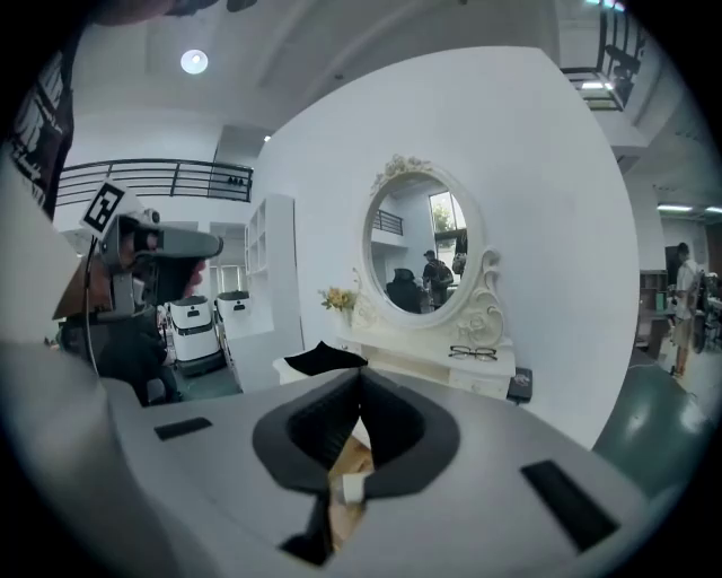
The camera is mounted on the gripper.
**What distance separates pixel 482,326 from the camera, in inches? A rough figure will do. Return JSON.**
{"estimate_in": 18}

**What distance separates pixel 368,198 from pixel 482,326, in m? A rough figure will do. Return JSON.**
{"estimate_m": 0.69}

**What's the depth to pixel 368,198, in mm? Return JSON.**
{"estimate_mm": 736}

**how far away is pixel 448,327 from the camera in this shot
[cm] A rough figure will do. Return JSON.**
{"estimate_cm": 55}

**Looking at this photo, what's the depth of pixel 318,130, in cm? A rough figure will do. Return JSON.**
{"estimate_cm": 105}

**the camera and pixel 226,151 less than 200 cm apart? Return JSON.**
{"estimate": false}

